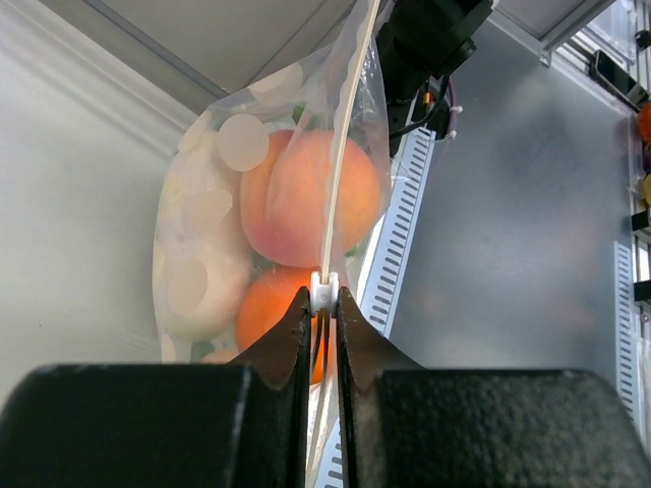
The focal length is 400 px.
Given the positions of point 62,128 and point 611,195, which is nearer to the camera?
point 62,128

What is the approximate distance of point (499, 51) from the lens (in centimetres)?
62.8

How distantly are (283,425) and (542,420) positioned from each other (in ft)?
0.127

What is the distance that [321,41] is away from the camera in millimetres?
479

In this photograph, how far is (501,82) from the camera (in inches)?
23.84

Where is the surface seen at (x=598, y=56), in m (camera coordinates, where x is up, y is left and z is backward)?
(0.360, -0.509, -0.743)

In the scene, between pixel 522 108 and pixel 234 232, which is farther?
pixel 522 108

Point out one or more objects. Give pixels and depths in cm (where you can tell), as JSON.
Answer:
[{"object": "small white slider", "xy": [323, 292], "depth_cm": 13.6}, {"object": "zipper", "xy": [342, 135]}]

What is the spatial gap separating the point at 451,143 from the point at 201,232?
1.295 ft

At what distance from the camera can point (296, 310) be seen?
0.394 ft

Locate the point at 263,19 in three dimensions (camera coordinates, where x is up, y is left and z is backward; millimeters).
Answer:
(262, 75, -454)

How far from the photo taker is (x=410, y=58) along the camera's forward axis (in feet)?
1.396

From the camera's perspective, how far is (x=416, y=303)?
16.66 inches

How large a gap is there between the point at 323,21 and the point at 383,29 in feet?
0.308

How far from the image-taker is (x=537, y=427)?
3.2 centimetres

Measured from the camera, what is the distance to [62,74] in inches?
13.62

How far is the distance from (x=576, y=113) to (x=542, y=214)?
0.244 metres
